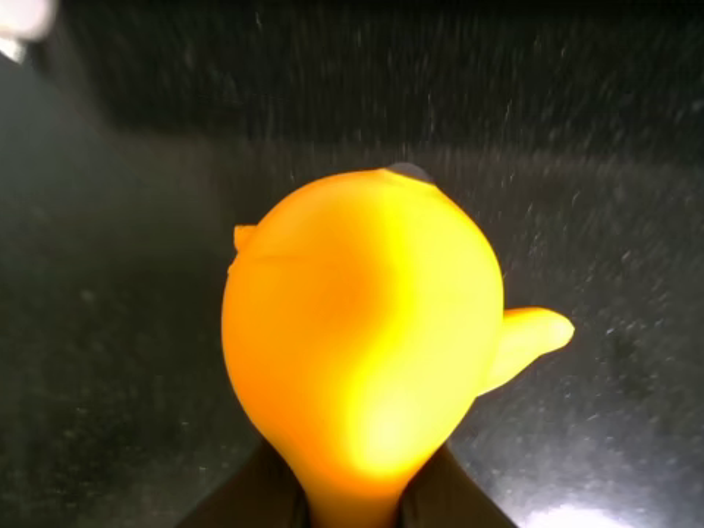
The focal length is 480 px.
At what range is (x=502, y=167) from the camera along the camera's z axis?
0.764 feet

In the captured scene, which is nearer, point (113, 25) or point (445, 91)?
point (445, 91)

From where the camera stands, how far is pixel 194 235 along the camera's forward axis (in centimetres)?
23.3

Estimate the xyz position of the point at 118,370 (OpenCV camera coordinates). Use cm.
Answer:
(-11.0, 5.0, 21.6)

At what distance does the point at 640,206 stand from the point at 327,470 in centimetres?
21.3

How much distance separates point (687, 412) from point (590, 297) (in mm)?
58

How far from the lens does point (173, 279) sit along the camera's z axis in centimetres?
22.7

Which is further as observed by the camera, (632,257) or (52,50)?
(52,50)

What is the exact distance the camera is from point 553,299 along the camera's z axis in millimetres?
215

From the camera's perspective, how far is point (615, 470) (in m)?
0.20

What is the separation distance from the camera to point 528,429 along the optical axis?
202 millimetres

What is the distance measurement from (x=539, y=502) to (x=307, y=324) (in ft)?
0.56

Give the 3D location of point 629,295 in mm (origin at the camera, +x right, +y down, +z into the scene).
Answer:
(122, 14, 214)

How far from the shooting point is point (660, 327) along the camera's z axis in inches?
8.27

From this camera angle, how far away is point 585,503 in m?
0.19

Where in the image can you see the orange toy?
(364, 345)

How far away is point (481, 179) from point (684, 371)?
0.12m

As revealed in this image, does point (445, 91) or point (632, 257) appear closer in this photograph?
point (632, 257)
